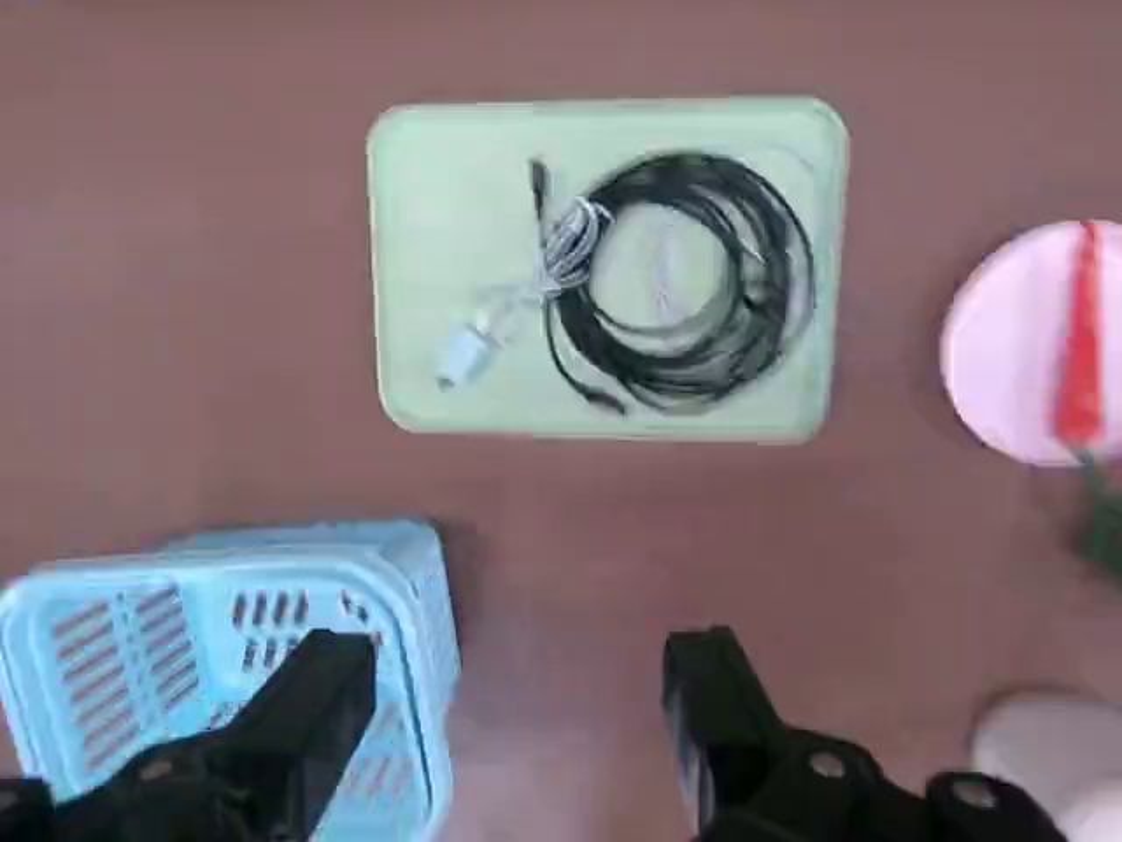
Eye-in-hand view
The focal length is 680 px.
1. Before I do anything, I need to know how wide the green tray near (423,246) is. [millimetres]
Approximately 273 millimetres.
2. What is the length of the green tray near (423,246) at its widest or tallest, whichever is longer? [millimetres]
Best guess, 385 millimetres.
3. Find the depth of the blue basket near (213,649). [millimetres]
670 millimetres, roughly.
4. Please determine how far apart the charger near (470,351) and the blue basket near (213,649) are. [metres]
Close to 0.403 metres.
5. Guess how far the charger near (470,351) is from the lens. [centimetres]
It's 58.5 centimetres away.
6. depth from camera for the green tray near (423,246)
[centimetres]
It's about 57.1 centimetres away.
